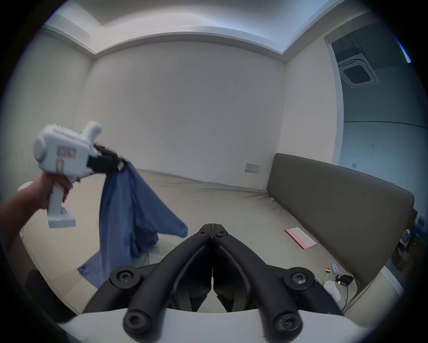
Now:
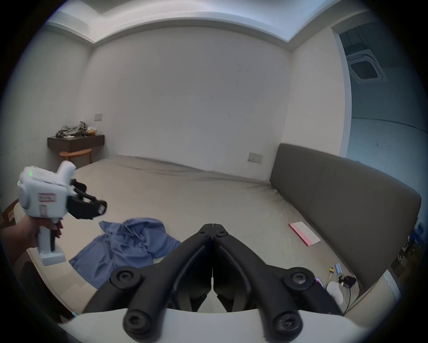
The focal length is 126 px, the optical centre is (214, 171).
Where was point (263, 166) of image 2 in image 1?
[260, 175]
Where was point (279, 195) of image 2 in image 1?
[276, 203]
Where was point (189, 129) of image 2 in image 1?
[188, 142]
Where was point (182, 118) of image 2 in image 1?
[181, 131]
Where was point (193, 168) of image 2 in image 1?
[192, 179]
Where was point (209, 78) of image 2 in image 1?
[207, 92]
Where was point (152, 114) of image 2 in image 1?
[152, 127]
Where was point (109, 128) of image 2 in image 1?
[110, 139]
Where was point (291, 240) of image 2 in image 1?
[287, 245]
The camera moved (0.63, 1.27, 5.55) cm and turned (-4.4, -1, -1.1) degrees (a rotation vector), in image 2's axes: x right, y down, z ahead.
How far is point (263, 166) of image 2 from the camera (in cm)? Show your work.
Same point in image 1: (260, 175)
Lens distortion: small
Corrected for the turn = (260, 175) rotated by (4.4, 1, 1.1) degrees = (263, 166)
Parallax in x = 263 − 263 = 0 px, too small to triangulate
Depth ≈ 145.8 cm
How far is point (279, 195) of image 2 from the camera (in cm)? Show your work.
Same point in image 1: (276, 203)
Lens distortion: too large to triangulate
Depth ≈ 112.8 cm
